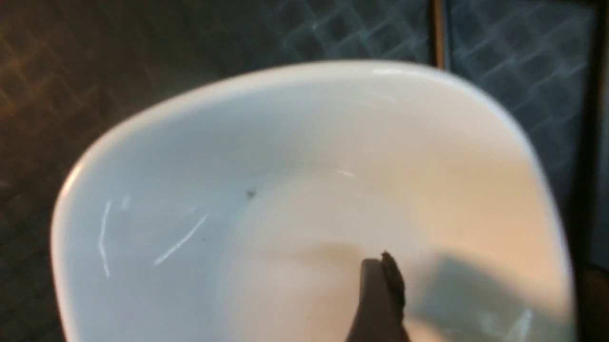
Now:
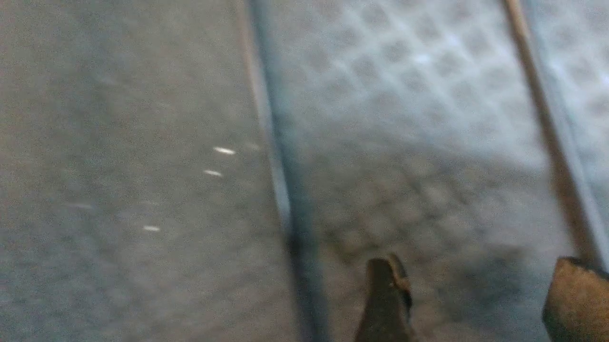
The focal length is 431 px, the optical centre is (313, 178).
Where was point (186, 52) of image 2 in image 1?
out of view
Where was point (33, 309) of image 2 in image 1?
out of view
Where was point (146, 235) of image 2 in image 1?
out of view
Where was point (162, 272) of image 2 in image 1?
out of view
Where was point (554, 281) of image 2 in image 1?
on the gripper
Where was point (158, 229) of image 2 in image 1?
out of view
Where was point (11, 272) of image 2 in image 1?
out of view
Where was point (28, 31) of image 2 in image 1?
out of view
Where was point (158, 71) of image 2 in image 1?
out of view
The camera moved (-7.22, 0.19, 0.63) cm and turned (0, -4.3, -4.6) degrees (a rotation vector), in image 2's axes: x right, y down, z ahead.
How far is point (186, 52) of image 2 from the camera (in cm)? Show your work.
Same point in image 1: out of view, so can't triangulate
Depth by eye ≈ 14.7 cm
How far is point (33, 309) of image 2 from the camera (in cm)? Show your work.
Same point in image 1: out of view, so can't triangulate
Depth by eye ≈ 17.2 cm
